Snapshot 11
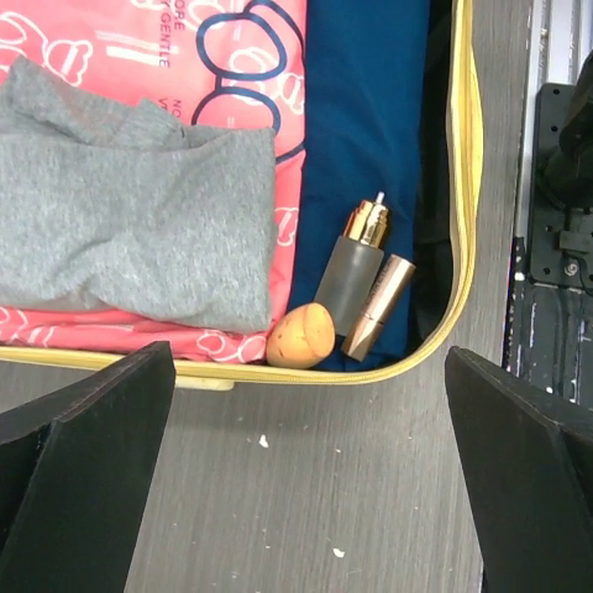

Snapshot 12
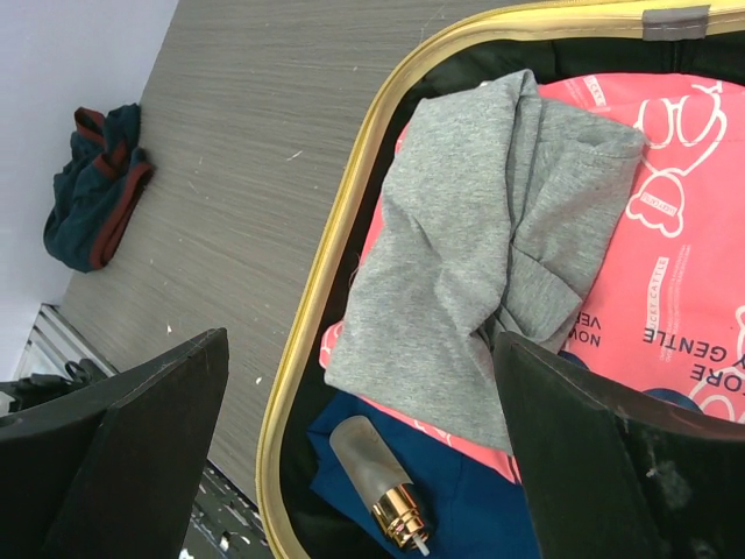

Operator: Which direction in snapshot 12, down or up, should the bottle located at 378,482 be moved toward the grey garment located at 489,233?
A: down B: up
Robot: B
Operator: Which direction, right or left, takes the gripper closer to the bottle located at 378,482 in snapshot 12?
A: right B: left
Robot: A
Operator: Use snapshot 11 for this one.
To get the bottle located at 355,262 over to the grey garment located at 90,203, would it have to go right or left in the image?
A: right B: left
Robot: B
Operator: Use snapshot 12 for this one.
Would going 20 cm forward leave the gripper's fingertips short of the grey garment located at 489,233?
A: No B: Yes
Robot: A
